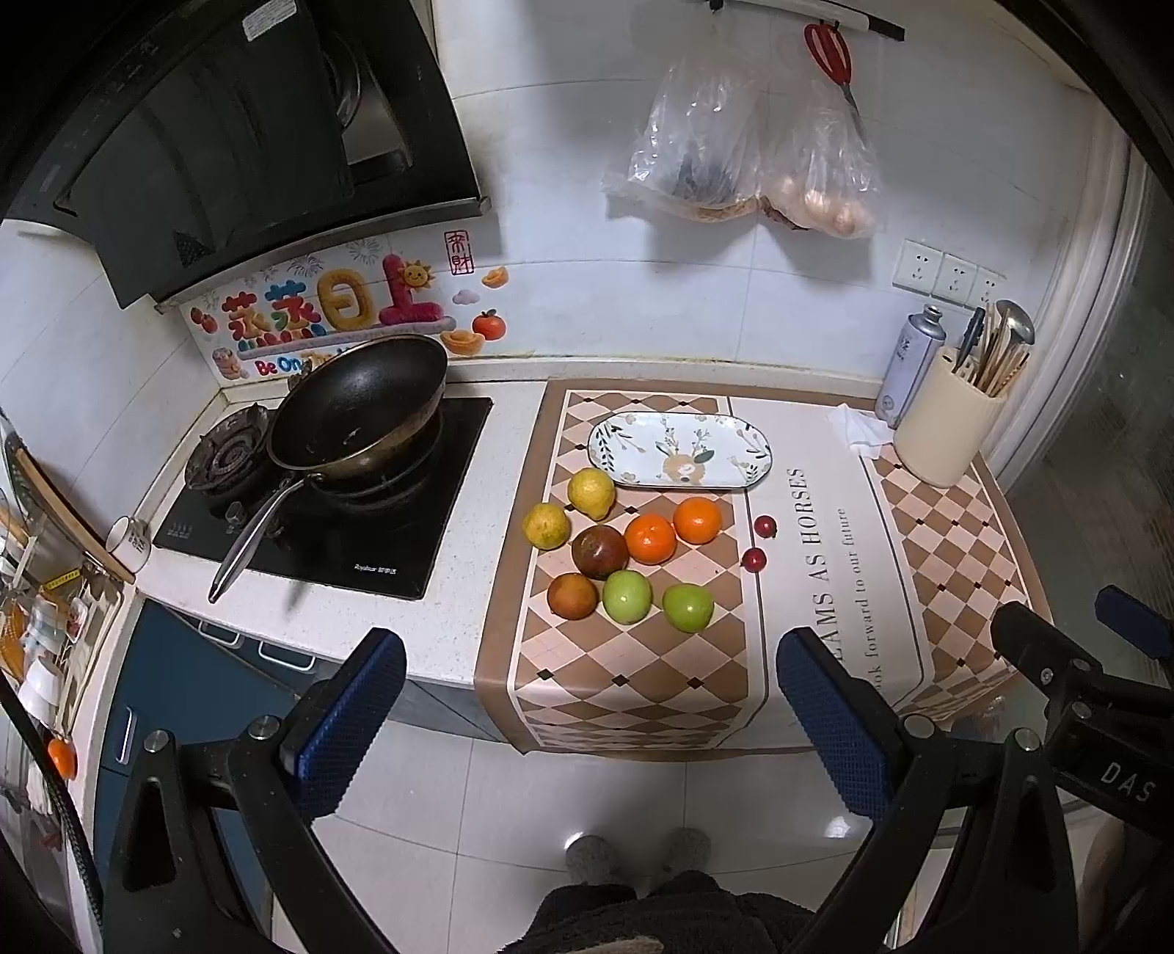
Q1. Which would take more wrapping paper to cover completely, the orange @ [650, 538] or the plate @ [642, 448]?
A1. The plate

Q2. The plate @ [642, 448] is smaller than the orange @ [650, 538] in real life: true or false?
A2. False

